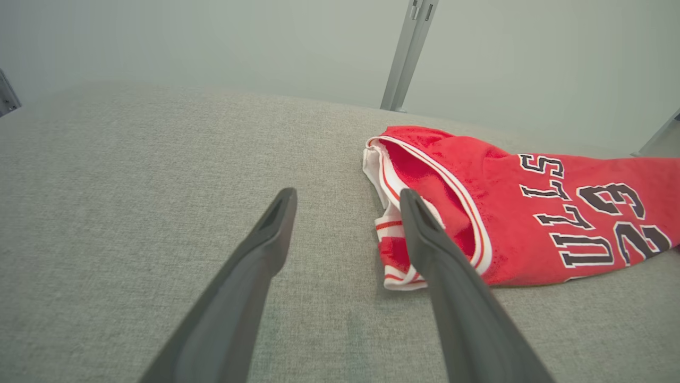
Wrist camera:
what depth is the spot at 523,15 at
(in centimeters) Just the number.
62.0
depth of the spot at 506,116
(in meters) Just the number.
0.800
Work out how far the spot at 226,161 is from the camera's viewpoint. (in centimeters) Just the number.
23.9
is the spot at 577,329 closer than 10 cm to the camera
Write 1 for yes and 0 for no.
0
